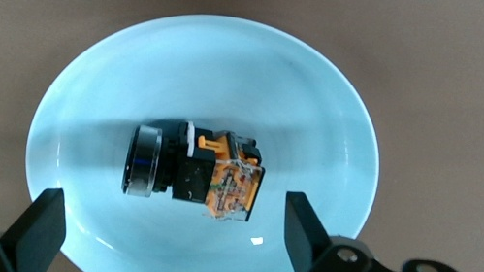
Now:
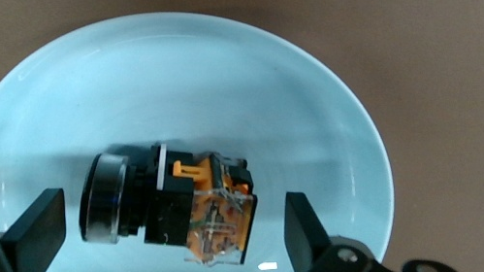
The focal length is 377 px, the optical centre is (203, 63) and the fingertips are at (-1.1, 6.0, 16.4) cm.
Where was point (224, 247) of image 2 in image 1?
[234, 206]
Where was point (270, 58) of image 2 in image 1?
[282, 53]
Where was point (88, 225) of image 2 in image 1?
[131, 180]
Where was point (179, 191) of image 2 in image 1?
[204, 159]
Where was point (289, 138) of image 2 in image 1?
[295, 119]
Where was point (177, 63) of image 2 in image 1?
[205, 54]
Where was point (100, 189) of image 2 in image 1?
[141, 154]
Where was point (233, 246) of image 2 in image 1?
[241, 206]
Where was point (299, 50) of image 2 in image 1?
[307, 46]
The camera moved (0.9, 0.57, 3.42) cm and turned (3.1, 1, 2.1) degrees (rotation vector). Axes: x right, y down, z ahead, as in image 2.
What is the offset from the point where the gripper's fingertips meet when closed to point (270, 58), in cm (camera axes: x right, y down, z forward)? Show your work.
In image 1: (282, 53)
Lens distortion: small
Without the rotation = (282, 53) rotated by (-3.1, -1, -2.1) degrees = (275, 71)
Shift in y = 71 - 58 = 13 px
Pixels from centre = 71 - 63 = 8 px
Depth = (focal length * move down - pixels from centre * move ahead) / shift = (377 * 0.57 - 8 * 3.42) / 13 = (214.89 - 27.36) / 13 = 187.53 / 13 = 14.4 cm
Right of the camera = (x - centre x) * depth / focal length = (270 - 203) * 14.4 / 377 = 2.6 cm
Down from the camera = (y - centre y) * depth / focal length = (58 - 63) * 14.4 / 377 = -0.2 cm
Offset = (right, down, depth) - fingertips = (2.6, -0.2, 14.4) - (-1.1, 6.0, 16.4) = (3.7, -6.2, -2.0) cm
Would closing now pinch that exact spot? no
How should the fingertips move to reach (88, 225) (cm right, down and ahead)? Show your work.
In image 1: (131, 180)
Lens distortion: small
Without the rotation = (131, 180) rotated by (-3.1, -1, -2.1) degrees = (128, 206)
Shift in x = 128 - 88 = 40 px
Pixels from centre = 128 - 203 = -75 px
Depth = (focal length * move right - pixels from centre * move ahead) / shift = (377 * 0.9 - (-75) * 3.42) / 40 = (339.3 - (-256.5)) / 40 = 595.8 / 40 = 14.9 cm
Right of the camera = (x - centre x) * depth / focal length = (88 - 203) * 14.9 / 377 = -4.5 cm
Down from the camera = (y - centre y) * depth / focal length = (225 - 63) * 14.9 / 377 = 6.4 cm
Offset = (right, down, depth) - fingertips = (-4.5, 6.4, 14.9) - (-1.1, 6.0, 16.4) = (-3.4, 0.4, -1.5) cm
Would closing now pinch that exact spot? maybe
